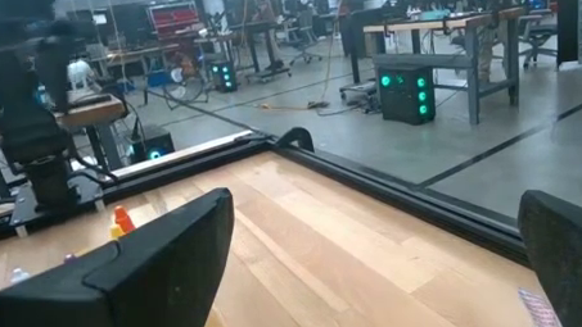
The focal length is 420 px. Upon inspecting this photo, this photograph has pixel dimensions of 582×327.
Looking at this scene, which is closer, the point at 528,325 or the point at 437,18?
the point at 528,325

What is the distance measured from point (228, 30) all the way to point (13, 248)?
454.3 cm

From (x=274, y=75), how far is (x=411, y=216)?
15.728ft

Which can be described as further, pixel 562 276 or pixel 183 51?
pixel 183 51

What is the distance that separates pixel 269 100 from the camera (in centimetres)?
440.6

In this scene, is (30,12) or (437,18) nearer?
(30,12)

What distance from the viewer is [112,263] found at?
2.80 inches

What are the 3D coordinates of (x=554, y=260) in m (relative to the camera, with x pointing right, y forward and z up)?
(0.058, 0.086, -0.021)

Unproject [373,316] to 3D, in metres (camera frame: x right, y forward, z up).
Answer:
(0.068, 0.341, -0.125)

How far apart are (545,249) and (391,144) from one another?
3005 mm

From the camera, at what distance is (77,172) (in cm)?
77.7

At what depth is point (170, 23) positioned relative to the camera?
182.38 inches

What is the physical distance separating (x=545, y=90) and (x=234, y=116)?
2.893 m

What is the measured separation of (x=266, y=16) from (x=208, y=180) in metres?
4.499

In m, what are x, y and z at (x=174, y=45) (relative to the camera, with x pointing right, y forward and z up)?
(-1.272, 4.689, 1.304)

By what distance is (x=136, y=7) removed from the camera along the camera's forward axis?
4487 mm

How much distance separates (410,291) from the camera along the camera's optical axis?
0.357m

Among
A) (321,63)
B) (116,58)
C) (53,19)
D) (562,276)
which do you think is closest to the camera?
(562,276)

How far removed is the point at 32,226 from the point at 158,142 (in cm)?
237.9

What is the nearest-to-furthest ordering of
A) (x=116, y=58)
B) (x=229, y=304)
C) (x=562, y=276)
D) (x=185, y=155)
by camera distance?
1. (x=562, y=276)
2. (x=229, y=304)
3. (x=185, y=155)
4. (x=116, y=58)

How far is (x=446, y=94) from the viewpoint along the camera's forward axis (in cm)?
398.9

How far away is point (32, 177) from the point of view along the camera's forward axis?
67.1 cm

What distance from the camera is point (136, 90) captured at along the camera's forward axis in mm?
4632
